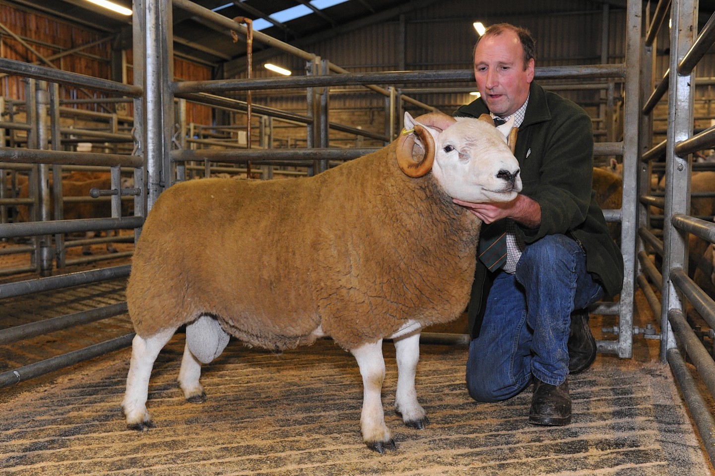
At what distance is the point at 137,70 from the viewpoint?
3.38 m

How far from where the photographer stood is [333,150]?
3.28 meters

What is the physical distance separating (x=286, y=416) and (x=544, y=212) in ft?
4.18

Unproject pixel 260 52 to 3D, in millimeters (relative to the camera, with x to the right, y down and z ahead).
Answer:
(-3340, -6382, 21281)

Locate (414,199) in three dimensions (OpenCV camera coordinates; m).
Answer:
(0.20, -0.14, 2.21)

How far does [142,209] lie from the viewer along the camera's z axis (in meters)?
3.33

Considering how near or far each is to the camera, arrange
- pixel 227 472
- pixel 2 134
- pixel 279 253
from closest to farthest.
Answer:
pixel 227 472, pixel 279 253, pixel 2 134

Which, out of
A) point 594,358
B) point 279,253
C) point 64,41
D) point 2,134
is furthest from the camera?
point 64,41

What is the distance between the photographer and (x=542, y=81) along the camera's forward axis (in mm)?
12133

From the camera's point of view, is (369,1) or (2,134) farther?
(369,1)

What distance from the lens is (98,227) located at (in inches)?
119

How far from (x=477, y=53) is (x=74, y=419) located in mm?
2219

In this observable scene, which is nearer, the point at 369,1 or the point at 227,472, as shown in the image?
the point at 227,472

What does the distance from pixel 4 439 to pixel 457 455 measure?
163 centimetres

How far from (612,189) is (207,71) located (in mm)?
18120

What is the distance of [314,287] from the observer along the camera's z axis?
227cm

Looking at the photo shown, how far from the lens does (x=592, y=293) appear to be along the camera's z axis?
8.77 feet

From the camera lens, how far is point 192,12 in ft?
11.3

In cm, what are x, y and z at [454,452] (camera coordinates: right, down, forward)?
(33, 73, 210)

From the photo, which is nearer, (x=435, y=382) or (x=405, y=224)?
(x=405, y=224)

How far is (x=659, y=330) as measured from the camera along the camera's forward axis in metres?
3.51

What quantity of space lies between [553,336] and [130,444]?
1.63 meters

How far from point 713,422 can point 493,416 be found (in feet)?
2.63
